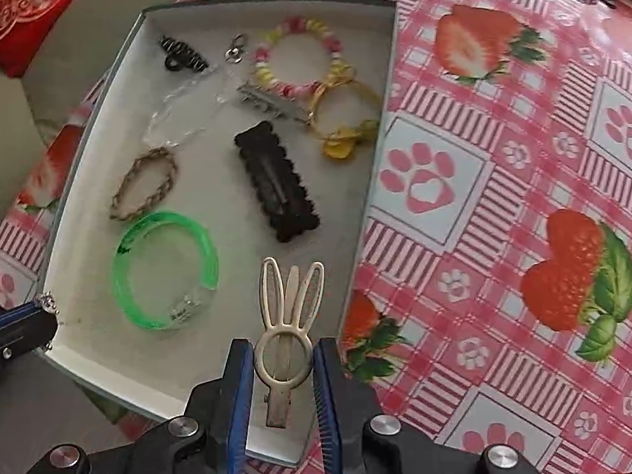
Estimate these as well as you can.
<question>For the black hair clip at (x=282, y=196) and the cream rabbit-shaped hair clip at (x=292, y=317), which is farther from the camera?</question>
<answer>the black hair clip</answer>
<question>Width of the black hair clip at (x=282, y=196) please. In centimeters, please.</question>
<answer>3 centimeters</answer>
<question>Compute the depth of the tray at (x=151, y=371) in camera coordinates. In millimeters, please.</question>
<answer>247 millimeters</answer>
